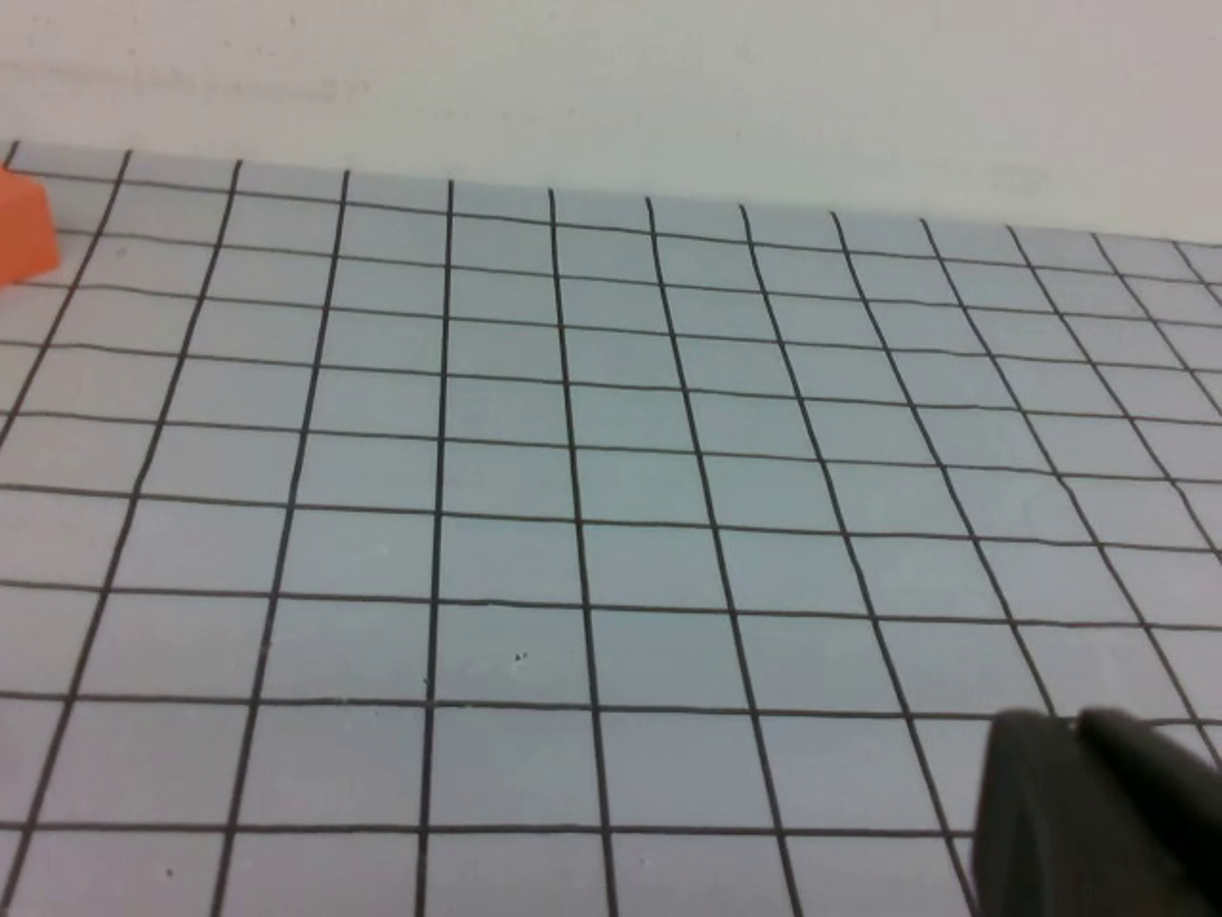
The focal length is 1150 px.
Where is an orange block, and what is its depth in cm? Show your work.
Location: (27, 230)
Endpoints: (29, 178), (29, 276)
Apparent size = 276 - 178 = 98 px
Physical size: about 3.7 cm
Depth = focal length * physical size / apparent size = 1150 * 3.7 / 98 = 43.4 cm
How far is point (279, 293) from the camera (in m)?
0.476
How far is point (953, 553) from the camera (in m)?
0.432
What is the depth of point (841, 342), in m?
0.523
